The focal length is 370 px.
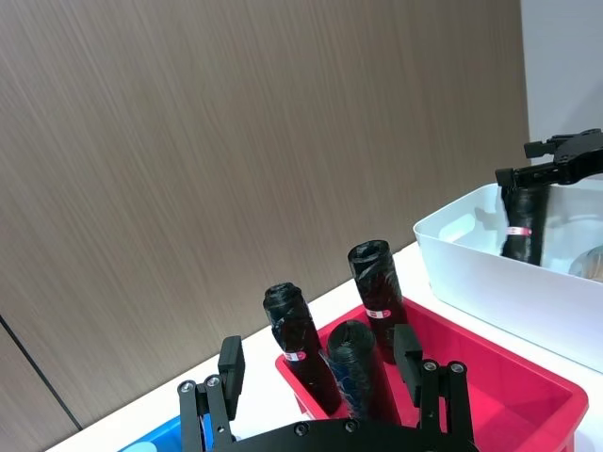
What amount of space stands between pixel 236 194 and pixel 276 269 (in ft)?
0.461

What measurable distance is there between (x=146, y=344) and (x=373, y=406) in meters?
0.375

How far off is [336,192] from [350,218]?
56 mm

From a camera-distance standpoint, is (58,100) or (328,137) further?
(328,137)

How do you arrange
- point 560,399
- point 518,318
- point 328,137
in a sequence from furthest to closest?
point 328,137, point 518,318, point 560,399

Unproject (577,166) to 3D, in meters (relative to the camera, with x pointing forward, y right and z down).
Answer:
(0.371, 0.276, -0.056)

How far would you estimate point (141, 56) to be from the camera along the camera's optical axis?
469mm

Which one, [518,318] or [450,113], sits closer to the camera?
[518,318]

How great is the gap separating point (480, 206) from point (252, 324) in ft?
1.347

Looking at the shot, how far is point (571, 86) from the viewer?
28.01 inches

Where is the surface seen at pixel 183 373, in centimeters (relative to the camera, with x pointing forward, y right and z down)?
(55.8, -18.1, 23.0)

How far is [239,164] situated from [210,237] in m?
0.116

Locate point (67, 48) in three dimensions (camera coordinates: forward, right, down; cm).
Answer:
(43.3, -27.8, -20.4)

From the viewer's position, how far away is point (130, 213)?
49.1cm

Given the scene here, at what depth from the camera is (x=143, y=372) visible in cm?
53.0

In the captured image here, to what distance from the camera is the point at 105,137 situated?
0.465 metres

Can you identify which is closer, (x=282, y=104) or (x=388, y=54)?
(x=282, y=104)

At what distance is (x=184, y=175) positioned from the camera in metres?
0.515

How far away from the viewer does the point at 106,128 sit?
0.464m

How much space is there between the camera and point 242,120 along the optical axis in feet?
1.768

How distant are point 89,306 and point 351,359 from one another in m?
0.387

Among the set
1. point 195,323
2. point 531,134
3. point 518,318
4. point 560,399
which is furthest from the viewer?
point 531,134

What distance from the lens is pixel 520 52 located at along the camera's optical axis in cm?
76.2
